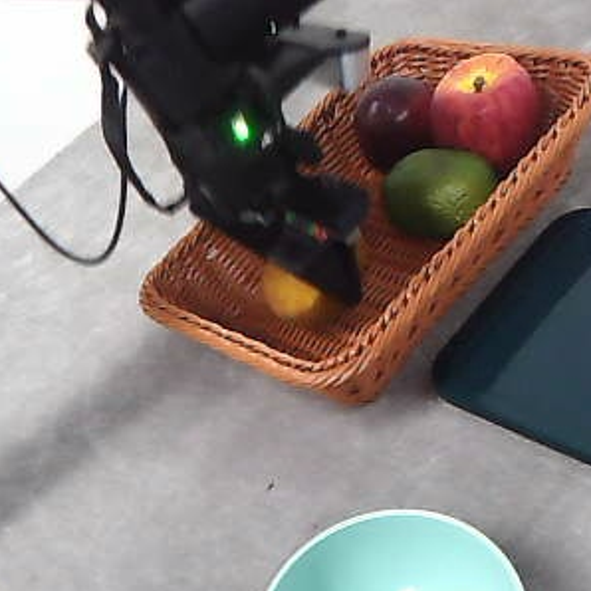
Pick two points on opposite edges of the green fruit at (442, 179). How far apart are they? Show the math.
True size ≈ 5.9 cm
Endpoints: (401, 227), (466, 152)
Apparent size = sqrt((466 - 401)^2 + (227 - 152)^2) = 99 px
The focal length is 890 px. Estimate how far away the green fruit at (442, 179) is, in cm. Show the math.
Depth = focal length * true size / apparent size = 890 * 5.9 / 99 = 53.0 cm
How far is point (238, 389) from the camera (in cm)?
58.1
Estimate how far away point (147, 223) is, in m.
0.745
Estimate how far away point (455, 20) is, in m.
0.768
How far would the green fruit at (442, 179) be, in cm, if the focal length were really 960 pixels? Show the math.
Depth = focal length * true size / apparent size = 960 * 5.9 / 99 = 57.2 cm
